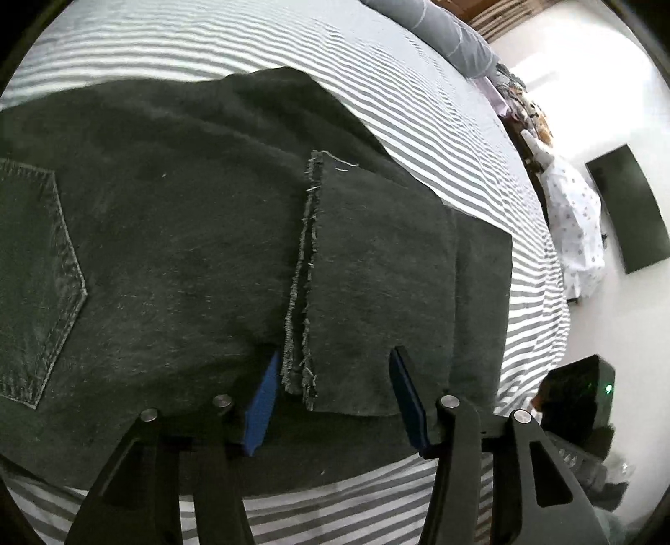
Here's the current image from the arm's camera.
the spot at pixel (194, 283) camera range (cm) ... 10.7
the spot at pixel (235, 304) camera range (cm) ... 11.7
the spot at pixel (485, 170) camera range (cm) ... 35.8
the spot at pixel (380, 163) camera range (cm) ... 18.4
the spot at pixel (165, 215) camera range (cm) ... 10.4
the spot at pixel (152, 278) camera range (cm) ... 9.6
